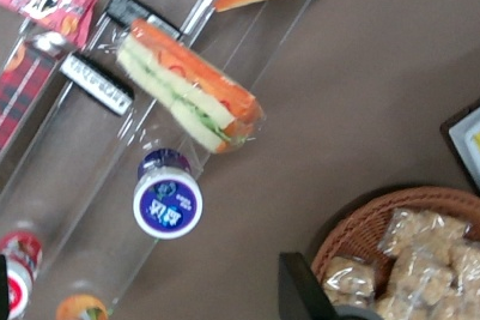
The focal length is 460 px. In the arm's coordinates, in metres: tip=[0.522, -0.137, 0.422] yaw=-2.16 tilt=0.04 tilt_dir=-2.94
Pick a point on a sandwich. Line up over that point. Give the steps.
Sandwich: at (210, 104)
Going straight down, the gripper lands at: (159, 87)
Gap right in the picture ≈ 0.041 m
Gap up in the picture ≈ 0.016 m, after correcting for the viewing angle (in raw pixels, the point is below the landing spot)
Picture right, in the arm's axes = (cos(yaw), sin(yaw)) = (cos(-2.16), sin(-2.16)) = (-0.556, -0.831)
Picture up, in the arm's axes = (-sin(yaw), cos(yaw)) = (0.831, -0.556)
Move = gap right × picture right + gap up × picture up = 0.041 × (-0.556, -0.831) + 0.016 × (0.831, -0.556) = (-0.010, -0.043) m
New position = tip + move = (0.522, -0.137) + (-0.010, -0.043) = (0.512, -0.180) m
Length of the move = √((-0.010)² + (-0.043)²) = 0.044 m
Lined up to begin with (within 0.02 m)? 0.044 ≥ 0.02, so no
